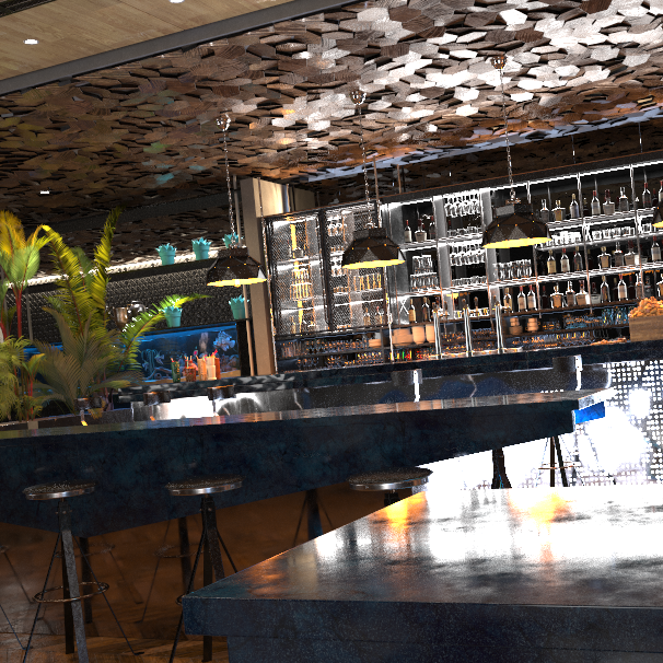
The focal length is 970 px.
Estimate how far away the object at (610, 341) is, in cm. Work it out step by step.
Opposite edges: (591, 343), (629, 340)
Real size ≈ 29.6 cm
Size in the image = √((629 - 591)² + (343 - 340)²) = 38 px
Depth = focal length × real size / size in the image = 970 × 29.6 / 38 = 755.6 cm
